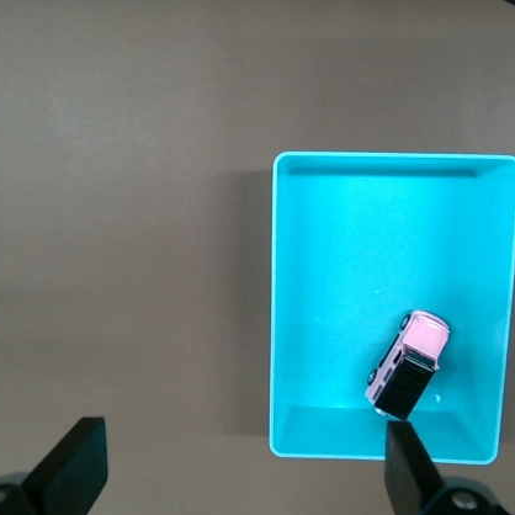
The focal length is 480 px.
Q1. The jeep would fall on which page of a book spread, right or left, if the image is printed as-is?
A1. right

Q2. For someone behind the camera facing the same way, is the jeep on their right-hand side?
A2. yes

